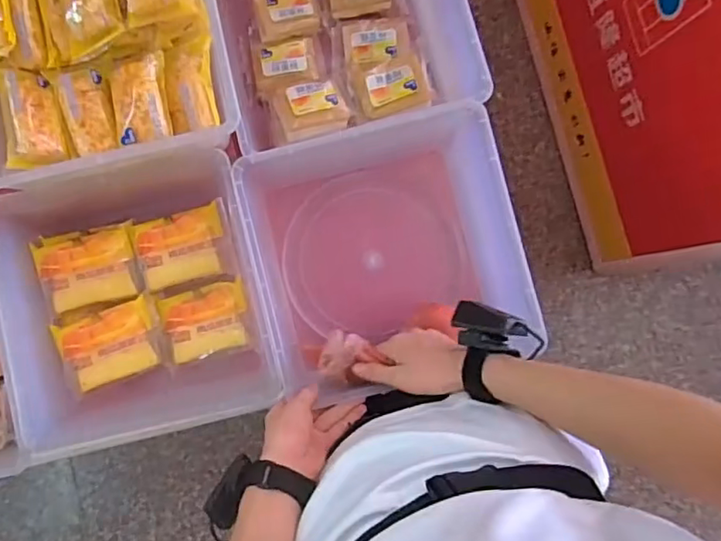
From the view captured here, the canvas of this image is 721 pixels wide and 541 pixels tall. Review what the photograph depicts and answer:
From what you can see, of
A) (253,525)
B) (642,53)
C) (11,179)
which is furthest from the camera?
(642,53)

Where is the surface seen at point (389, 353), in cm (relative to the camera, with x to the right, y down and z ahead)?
(2.9, 9.0, 65.3)

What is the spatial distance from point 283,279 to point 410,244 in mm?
179

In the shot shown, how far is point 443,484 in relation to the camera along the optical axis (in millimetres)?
456

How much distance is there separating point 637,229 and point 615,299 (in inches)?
10.31

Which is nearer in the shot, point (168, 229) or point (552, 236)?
point (168, 229)

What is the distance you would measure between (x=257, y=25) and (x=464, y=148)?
0.32 meters

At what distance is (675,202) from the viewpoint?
4.047 ft

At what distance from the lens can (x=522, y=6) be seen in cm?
154.7

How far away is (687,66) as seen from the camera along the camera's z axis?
43.52 inches

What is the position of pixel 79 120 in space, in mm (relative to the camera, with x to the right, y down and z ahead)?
(-317, -169, 629)

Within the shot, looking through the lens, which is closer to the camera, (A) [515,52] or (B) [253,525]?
(B) [253,525]

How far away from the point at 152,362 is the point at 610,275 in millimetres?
1210

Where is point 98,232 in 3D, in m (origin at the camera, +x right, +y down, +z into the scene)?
(-0.343, -0.050, 0.734)

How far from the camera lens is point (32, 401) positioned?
64.9cm

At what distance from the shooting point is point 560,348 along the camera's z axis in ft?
5.18

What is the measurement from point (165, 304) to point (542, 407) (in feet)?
1.57

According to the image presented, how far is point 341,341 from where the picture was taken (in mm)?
684

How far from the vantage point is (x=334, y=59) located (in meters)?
0.81

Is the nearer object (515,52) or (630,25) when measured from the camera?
(630,25)

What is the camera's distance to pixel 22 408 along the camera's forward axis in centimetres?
63.1

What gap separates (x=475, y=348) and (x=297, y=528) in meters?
0.23

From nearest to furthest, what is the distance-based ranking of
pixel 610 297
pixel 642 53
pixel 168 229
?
1. pixel 168 229
2. pixel 642 53
3. pixel 610 297
